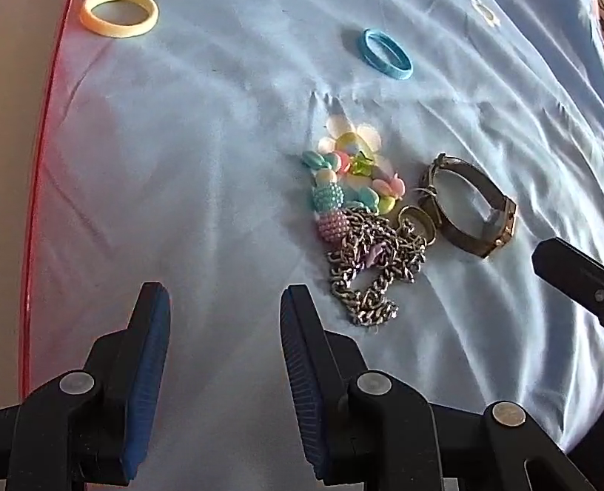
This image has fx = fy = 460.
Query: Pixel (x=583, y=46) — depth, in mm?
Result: About 555 mm.
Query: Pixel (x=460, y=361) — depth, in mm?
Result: About 190 mm.
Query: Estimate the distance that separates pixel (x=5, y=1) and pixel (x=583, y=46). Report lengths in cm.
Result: About 72.5 cm.
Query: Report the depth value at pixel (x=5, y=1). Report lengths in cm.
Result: About 15.5 cm.
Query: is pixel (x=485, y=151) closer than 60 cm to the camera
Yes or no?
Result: Yes.
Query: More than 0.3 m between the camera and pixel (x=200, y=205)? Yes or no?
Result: No.
